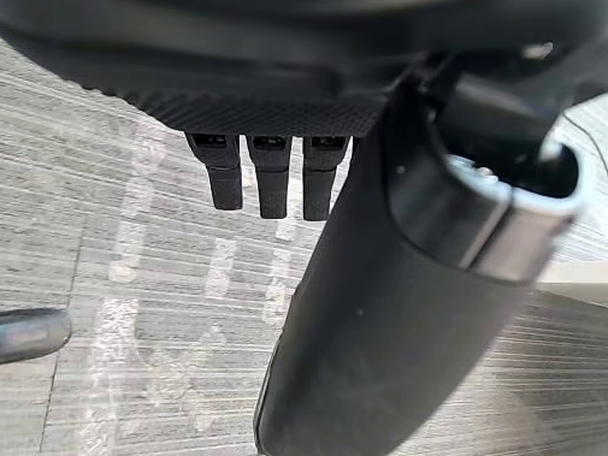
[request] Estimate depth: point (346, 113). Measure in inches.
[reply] 2.8
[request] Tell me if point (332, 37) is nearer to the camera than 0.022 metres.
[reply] Nope
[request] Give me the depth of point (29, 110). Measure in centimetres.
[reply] 54.5
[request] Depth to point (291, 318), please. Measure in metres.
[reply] 0.069
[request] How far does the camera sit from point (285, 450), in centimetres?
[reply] 7.8
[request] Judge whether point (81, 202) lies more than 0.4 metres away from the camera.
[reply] Yep
